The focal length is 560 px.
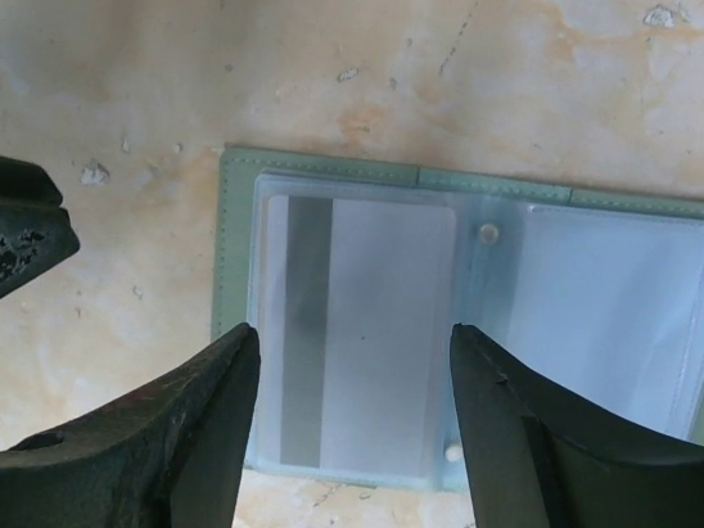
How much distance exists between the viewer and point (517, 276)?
16.0 centimetres

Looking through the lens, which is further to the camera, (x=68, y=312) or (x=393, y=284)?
(x=68, y=312)

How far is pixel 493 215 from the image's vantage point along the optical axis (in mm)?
158

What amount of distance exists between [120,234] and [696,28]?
178 millimetres

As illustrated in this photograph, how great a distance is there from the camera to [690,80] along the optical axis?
0.147 meters

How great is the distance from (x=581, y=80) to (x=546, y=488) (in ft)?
0.390

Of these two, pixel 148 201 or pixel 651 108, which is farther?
pixel 148 201

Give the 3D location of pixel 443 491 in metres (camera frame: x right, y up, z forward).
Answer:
(0.031, -0.077, 0.187)

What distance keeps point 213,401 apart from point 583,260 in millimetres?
110

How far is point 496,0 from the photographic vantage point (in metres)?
0.149

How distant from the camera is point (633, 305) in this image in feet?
0.529

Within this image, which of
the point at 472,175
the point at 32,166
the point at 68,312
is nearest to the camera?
the point at 32,166

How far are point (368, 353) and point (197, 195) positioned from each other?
0.234 ft

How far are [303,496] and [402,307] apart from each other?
8.0cm

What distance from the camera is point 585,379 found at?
0.169 meters

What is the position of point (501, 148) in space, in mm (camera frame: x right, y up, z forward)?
(43, 33, 158)

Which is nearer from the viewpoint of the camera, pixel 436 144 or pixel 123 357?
pixel 436 144

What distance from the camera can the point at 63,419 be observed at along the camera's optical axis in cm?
19.8

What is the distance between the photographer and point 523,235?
0.158 metres

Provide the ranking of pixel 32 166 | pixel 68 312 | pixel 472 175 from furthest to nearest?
pixel 68 312 → pixel 472 175 → pixel 32 166

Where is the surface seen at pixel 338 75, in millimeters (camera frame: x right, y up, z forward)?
(-4, 54, 159)

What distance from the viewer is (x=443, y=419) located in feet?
0.572

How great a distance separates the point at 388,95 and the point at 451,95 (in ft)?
0.059
